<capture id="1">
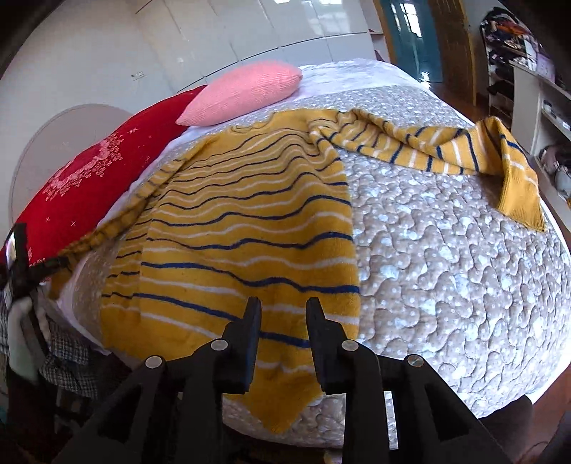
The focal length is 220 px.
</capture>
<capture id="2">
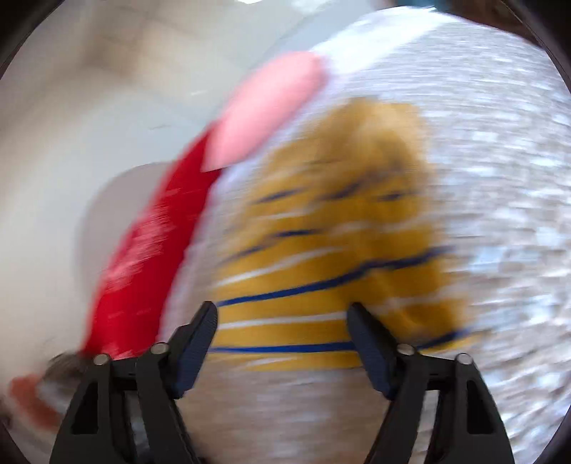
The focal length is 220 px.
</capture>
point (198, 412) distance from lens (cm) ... 23.0
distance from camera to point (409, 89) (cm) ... 18.0
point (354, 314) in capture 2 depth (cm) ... 9.6
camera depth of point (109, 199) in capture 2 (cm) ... 123.4
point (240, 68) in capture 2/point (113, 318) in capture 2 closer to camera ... point (113, 318) in capture 2
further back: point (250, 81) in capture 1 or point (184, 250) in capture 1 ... point (250, 81) in capture 1
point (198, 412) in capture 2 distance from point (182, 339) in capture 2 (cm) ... 26.1
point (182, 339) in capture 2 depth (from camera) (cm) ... 7.8
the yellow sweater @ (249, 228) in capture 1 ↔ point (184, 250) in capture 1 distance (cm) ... 8.4
